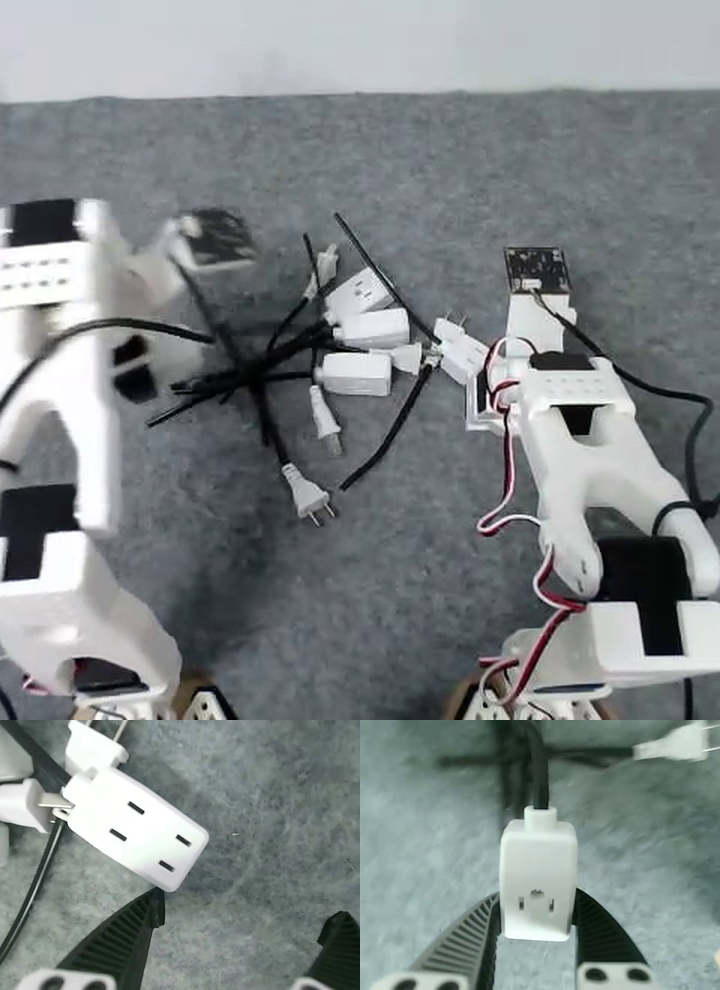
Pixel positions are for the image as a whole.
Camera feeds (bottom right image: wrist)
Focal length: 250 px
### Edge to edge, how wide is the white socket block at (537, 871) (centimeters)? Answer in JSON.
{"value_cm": 3.2}

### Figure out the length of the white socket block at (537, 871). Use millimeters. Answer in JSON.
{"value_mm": 57}

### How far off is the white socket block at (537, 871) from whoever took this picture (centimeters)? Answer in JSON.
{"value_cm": 10.3}

